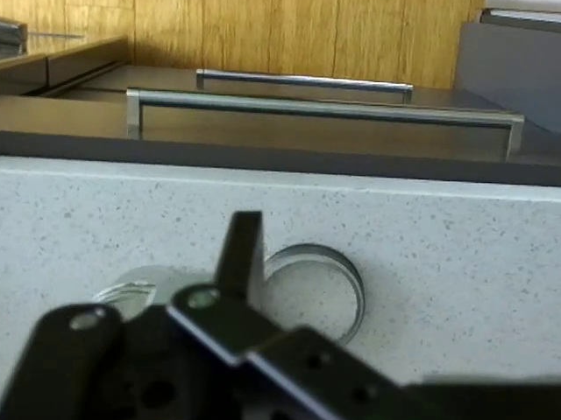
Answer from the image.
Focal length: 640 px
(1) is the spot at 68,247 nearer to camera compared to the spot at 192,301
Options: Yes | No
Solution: No
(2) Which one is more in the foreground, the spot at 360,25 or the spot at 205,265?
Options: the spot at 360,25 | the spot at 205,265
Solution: the spot at 205,265
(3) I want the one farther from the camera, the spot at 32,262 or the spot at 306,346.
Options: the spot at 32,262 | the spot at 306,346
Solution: the spot at 32,262
